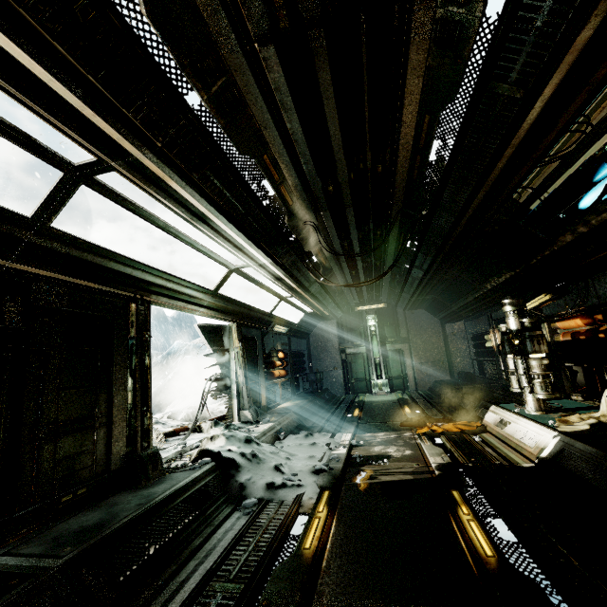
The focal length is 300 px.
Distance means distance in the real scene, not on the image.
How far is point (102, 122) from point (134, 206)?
1404 millimetres

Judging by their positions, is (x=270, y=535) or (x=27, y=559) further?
(x=270, y=535)

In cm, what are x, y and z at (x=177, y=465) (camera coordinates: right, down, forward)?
(-204, 262, 493)

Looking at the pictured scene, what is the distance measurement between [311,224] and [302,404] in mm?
6887

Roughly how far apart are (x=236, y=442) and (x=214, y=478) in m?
1.04

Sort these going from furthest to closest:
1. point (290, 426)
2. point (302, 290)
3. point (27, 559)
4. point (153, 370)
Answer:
point (153, 370) → point (302, 290) → point (290, 426) → point (27, 559)

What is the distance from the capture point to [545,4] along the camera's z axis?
2154 mm

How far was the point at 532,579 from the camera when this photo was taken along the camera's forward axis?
257 cm

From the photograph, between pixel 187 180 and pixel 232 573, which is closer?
pixel 232 573

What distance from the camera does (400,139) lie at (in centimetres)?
407

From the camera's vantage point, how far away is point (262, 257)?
20.1ft

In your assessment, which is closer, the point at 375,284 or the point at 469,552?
the point at 469,552

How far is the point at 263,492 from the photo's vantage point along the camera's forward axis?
4.45 meters

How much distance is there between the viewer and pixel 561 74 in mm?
2527

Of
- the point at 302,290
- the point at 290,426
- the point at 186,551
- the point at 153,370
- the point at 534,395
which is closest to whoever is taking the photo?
the point at 186,551

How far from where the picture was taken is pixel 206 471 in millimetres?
4609

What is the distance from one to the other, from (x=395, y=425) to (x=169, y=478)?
5970 mm

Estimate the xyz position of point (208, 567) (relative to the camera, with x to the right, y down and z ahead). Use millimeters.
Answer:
(-946, 2623, 3014)

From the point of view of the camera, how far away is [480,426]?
22.9 ft

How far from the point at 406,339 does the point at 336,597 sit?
14.1 m

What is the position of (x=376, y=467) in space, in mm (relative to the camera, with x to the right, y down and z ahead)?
(1269, 2862, 5309)

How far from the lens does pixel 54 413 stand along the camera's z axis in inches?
138

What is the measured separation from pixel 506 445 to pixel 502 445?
78 mm
